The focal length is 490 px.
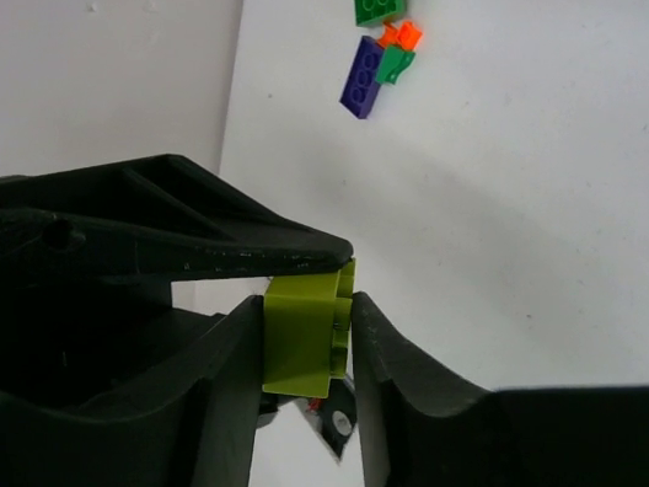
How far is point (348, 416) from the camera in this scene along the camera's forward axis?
55.4 cm

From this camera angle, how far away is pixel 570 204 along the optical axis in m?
0.310

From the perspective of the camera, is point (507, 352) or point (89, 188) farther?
point (507, 352)

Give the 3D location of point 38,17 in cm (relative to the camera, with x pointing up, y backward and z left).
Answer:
(22.2, -47.1, 28.1)

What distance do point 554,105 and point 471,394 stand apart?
11.22 inches

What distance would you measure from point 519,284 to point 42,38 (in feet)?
1.657

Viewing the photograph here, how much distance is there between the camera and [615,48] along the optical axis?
0.891 ft

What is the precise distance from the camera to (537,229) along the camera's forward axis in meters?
0.332

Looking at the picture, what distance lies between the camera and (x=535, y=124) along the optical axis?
0.318 metres

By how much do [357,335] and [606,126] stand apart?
0.248 m

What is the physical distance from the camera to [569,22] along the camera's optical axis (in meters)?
0.288

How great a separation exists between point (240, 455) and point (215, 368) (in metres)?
0.021

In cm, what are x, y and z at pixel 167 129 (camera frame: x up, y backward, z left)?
(14.7, -62.7, 20.3)

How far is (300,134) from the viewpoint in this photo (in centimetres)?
52.8

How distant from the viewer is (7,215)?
0.375 feet

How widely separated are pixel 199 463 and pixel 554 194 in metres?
0.308

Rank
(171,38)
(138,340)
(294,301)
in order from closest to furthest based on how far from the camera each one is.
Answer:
(294,301), (138,340), (171,38)

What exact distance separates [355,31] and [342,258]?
0.343m

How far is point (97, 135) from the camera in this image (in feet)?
1.896

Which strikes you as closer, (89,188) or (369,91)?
(89,188)

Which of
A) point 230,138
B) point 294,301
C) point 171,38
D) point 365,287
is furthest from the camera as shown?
point 230,138

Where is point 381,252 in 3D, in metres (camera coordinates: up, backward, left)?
(-0.009, -0.464, -0.055)

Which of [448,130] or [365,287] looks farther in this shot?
[365,287]
